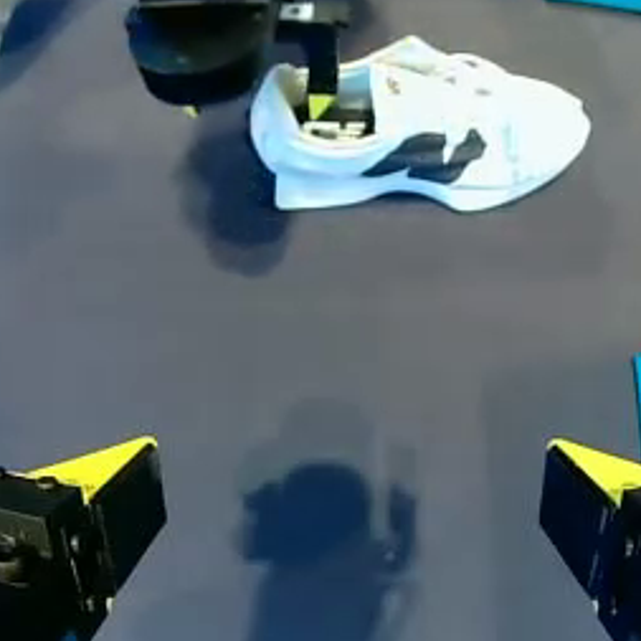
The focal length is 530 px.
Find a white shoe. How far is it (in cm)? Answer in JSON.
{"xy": [421, 127], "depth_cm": 37.0}
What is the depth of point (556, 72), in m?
0.51
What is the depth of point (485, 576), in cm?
35.9
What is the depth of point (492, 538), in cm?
36.9
